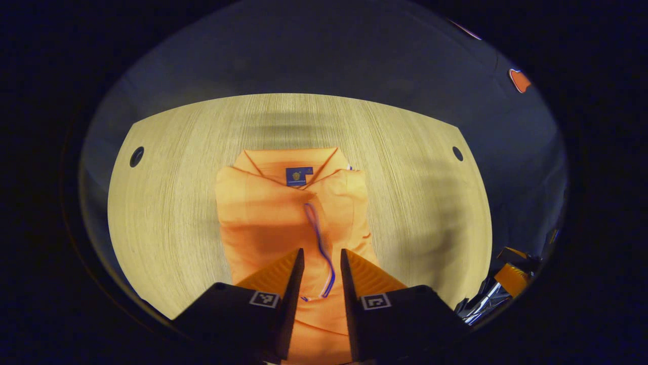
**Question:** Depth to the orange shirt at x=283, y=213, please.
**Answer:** The camera is 0.208 meters from the orange shirt at x=283, y=213.

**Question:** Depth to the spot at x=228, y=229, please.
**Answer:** The camera is 0.191 meters from the spot at x=228, y=229.

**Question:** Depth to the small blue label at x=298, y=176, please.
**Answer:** The camera is 0.240 meters from the small blue label at x=298, y=176.

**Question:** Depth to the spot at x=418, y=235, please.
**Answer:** The camera is 0.255 meters from the spot at x=418, y=235.

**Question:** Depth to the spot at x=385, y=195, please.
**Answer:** The camera is 0.266 meters from the spot at x=385, y=195.

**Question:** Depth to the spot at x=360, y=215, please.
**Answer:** The camera is 0.234 meters from the spot at x=360, y=215.

